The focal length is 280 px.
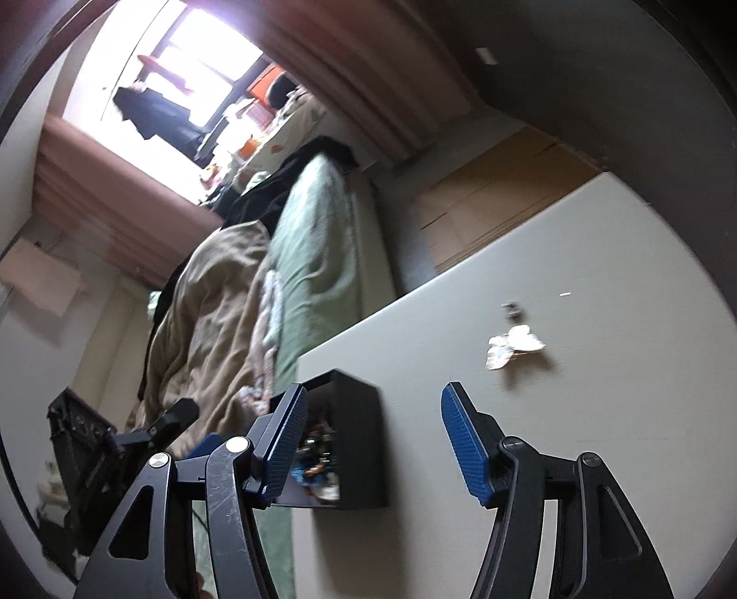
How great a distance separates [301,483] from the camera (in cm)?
22.1

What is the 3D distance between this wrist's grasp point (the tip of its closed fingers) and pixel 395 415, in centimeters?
12.1

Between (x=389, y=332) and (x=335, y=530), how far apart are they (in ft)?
0.684

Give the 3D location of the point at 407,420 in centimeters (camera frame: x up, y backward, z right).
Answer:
(-8.8, -22.7, 3.0)

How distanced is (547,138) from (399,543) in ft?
4.104

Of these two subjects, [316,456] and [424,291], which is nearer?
[316,456]

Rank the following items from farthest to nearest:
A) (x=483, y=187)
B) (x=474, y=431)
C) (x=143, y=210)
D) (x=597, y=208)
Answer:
1. (x=143, y=210)
2. (x=483, y=187)
3. (x=597, y=208)
4. (x=474, y=431)

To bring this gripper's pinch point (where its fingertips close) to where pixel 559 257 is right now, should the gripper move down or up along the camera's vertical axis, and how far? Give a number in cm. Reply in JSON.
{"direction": "up", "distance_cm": 8.5}

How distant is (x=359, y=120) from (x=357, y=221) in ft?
2.303

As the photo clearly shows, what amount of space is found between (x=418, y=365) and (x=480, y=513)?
0.137 m

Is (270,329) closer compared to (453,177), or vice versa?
(270,329)

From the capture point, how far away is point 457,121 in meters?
1.198

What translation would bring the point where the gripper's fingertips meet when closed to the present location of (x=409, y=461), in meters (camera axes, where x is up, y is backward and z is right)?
(-0.080, -0.078, 0.029)

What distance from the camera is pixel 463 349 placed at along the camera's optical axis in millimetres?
223

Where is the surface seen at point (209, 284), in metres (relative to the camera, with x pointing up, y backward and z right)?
(0.075, -0.579, -0.377)

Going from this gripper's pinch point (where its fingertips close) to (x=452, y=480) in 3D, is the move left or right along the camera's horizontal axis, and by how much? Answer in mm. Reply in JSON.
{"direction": "right", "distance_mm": 57}

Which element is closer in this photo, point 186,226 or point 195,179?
point 186,226

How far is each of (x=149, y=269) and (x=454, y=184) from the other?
7.170ft

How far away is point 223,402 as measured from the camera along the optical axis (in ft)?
1.272

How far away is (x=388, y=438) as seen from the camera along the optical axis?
231 mm

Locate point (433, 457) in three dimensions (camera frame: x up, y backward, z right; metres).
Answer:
(-0.108, -0.196, 0.047)

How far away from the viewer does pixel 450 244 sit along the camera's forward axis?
921 millimetres

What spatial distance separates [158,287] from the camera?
72.59 inches

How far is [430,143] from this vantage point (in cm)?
131.3

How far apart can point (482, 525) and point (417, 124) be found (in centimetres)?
156.0

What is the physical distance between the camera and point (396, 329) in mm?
284

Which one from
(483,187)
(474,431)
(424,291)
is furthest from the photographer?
(483,187)
